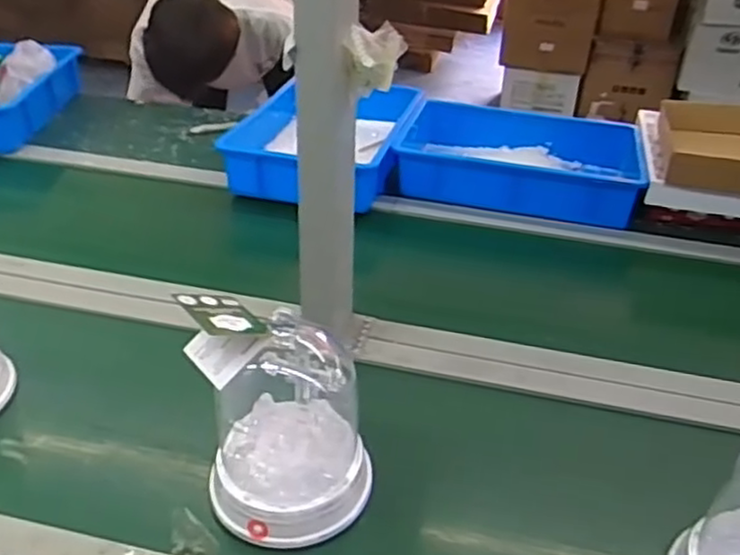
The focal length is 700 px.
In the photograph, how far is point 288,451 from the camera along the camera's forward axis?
664 millimetres

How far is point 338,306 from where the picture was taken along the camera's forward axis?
86.1cm

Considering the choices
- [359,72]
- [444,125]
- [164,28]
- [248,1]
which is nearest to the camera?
[359,72]

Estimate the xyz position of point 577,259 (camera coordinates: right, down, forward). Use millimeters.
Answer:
(364, -32, 1214)

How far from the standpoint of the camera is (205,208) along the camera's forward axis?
128.6cm

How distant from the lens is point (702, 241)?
3.682 feet

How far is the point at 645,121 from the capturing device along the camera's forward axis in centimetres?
128.0

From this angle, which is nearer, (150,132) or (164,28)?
(150,132)

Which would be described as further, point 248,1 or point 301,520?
point 248,1

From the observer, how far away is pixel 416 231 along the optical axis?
4.045ft

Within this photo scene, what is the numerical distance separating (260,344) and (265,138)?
2.247 ft

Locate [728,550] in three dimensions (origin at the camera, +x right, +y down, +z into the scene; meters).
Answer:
(0.304, 0.232, 0.581)

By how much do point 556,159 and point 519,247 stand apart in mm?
218

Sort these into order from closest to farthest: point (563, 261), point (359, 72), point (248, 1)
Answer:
point (359, 72)
point (563, 261)
point (248, 1)

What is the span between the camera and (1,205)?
5.316 feet

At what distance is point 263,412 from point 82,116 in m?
1.065

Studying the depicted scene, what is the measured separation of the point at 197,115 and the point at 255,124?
0.342 m

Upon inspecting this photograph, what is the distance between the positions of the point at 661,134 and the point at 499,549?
83.8cm

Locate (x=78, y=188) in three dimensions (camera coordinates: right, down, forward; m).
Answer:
(-0.624, -0.190, 1.516)

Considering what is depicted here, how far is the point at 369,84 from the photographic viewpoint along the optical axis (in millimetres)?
713

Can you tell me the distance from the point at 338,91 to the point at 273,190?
477 mm

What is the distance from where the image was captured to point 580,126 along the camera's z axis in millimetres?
1295

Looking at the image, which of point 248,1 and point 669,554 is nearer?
point 669,554
